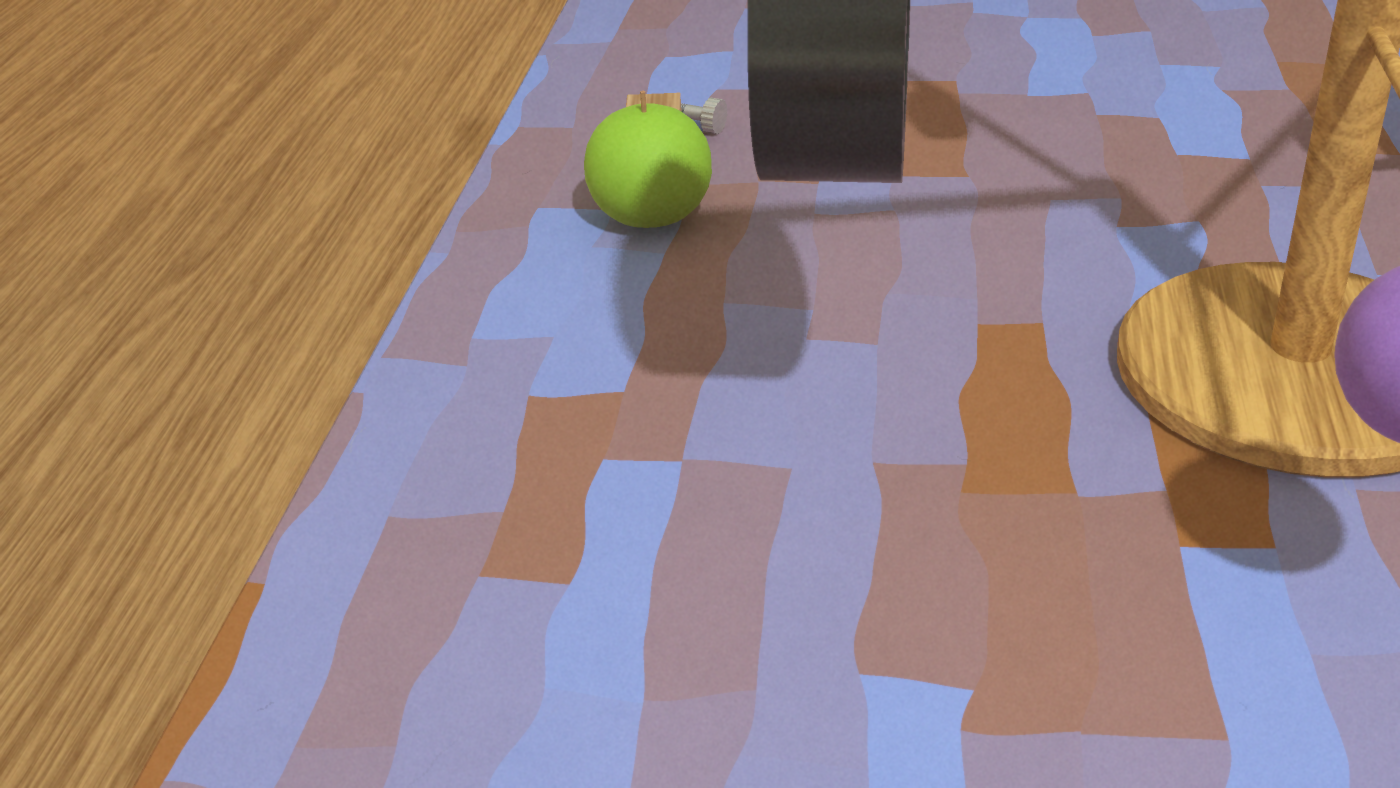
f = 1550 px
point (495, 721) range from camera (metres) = 0.502
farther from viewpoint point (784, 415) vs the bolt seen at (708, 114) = bolt seen at (708, 114)
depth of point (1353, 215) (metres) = 0.586
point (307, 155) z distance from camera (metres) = 2.435
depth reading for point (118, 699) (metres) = 1.474
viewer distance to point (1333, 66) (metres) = 0.559
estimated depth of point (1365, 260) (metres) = 0.712
